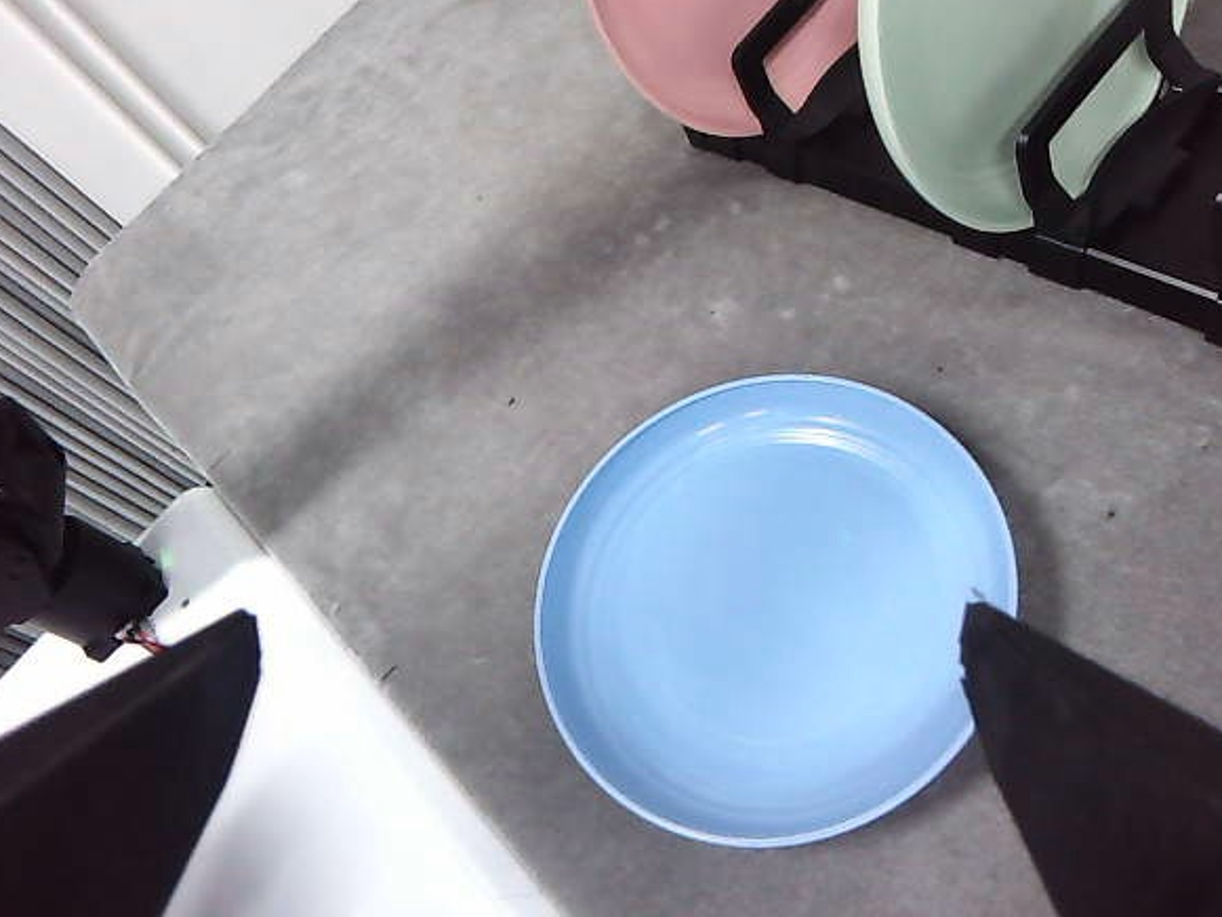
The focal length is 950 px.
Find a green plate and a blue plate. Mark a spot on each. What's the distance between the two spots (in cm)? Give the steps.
Green plate: pixel (983, 1), depth ≈ 38.1 cm
Blue plate: pixel (764, 571), depth ≈ 40.7 cm
Offset across the image ≈ 24.7 cm
Depth offset = 40.7 - 38.1 = 2.6 cm
Distance = √(offset across the image² + depth offset²) = √(24.7² + 2.6²) = 24.8 cm
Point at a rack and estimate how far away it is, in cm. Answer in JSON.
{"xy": [1162, 234], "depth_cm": 40.8}
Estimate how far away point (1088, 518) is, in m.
0.37
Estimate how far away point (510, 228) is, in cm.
61.1
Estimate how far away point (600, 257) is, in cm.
56.2
